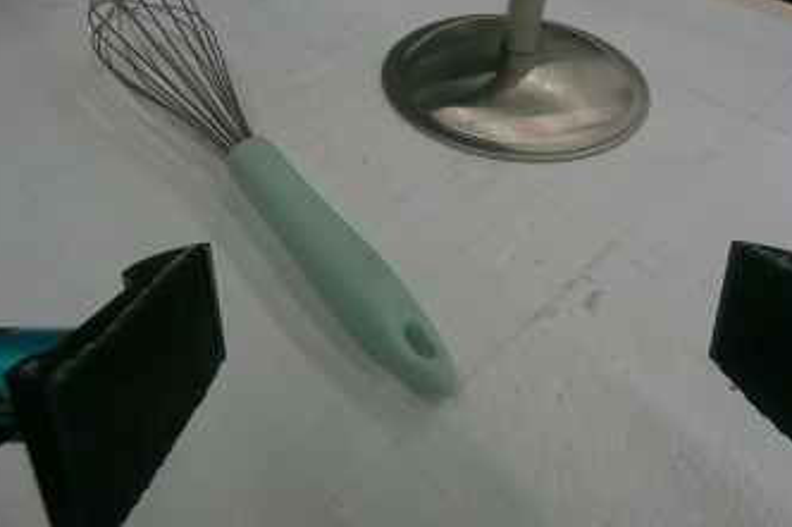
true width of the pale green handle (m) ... 0.023
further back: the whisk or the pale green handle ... whisk
